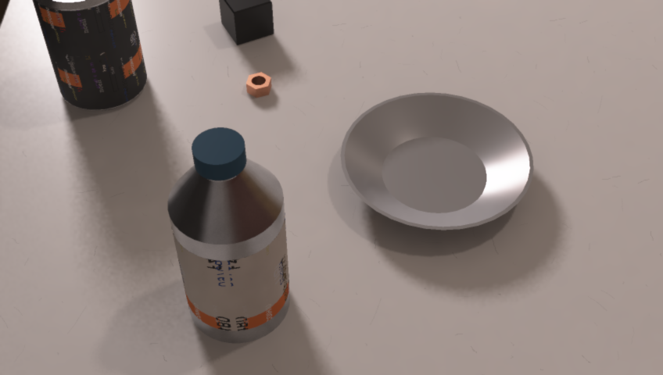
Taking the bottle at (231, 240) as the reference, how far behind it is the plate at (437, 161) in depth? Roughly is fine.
The depth gap between the bottle at (231, 240) and the farther plate at (437, 161) is 18 centimeters.
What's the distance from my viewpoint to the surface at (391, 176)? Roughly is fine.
Measured from the camera, the surface at (391, 176) is 68 centimeters away.
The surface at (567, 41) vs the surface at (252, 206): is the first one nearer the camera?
No
